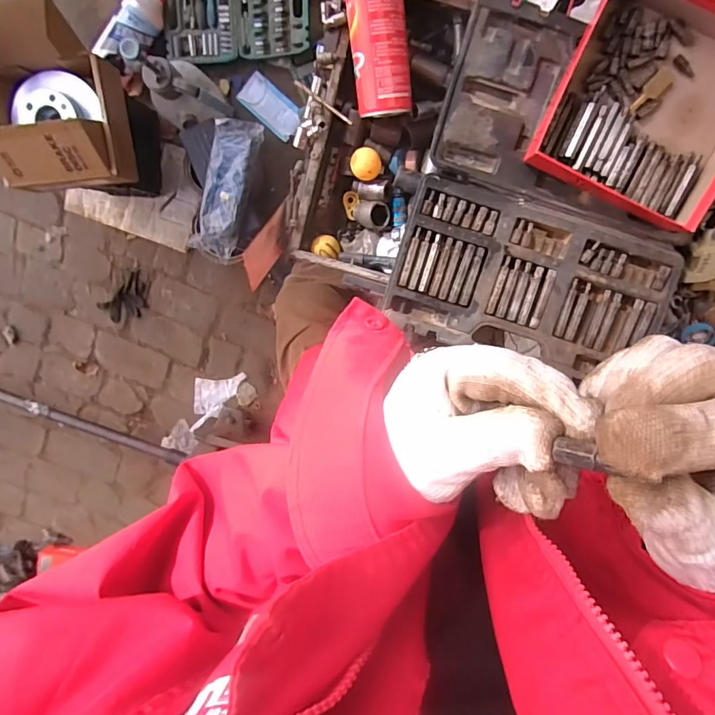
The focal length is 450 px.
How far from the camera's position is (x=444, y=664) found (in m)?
0.195

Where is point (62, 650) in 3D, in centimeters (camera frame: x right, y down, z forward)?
(-14.2, 14.2, 23.5)

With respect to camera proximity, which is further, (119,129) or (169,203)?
(169,203)

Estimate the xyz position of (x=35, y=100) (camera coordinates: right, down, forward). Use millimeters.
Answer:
(-714, -577, 1055)

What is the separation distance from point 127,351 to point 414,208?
1153 mm

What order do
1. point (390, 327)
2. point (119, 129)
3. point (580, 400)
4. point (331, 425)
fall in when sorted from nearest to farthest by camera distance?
point (580, 400) < point (331, 425) < point (390, 327) < point (119, 129)

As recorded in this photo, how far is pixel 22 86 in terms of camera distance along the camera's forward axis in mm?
1071

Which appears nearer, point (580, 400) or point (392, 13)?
point (580, 400)

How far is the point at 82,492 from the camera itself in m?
1.567

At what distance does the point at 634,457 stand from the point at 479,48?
1.723 ft

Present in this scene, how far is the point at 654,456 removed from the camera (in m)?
0.137

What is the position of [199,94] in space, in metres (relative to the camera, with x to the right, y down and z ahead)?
(-0.349, -0.590, 1.028)

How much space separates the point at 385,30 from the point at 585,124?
243 mm

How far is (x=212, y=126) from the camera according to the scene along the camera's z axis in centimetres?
106.7

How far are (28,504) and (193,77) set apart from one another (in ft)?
4.408

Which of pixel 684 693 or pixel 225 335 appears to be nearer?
pixel 684 693

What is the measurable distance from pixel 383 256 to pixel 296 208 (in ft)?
0.418

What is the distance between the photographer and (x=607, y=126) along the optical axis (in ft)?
1.564

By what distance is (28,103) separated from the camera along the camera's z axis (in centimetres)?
106.4

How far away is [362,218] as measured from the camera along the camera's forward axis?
23.51 inches

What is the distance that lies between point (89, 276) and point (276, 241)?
104.1 cm

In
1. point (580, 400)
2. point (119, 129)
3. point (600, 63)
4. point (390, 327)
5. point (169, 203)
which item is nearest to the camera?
point (580, 400)

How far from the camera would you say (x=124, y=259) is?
1.361 m
